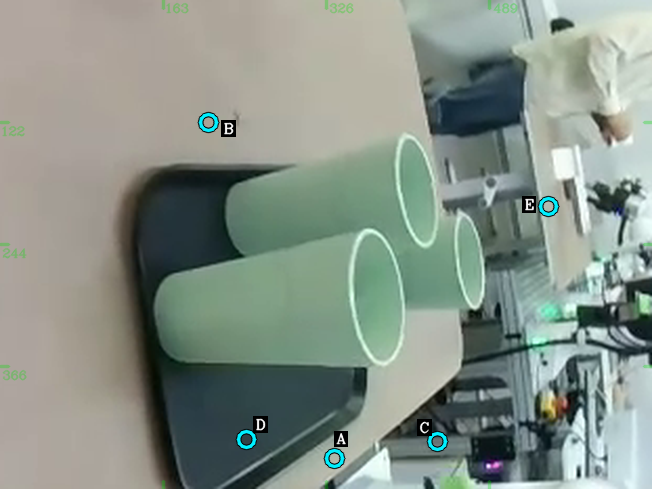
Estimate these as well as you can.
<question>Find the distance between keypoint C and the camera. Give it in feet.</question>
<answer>Roughly 8.2 ft from the viewpoint.</answer>
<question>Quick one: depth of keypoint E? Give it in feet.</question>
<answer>I'd say 7.8 ft.</answer>
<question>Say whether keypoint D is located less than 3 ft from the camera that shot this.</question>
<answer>yes</answer>
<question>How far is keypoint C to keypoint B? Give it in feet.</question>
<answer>They're about 6.8 ft apart.</answer>
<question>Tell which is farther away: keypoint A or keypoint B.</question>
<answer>Keypoint A is further.</answer>
